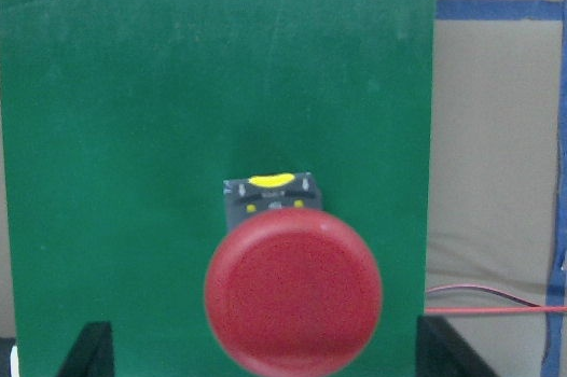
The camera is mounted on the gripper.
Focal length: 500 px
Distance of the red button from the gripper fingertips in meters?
approximately 0.019 meters
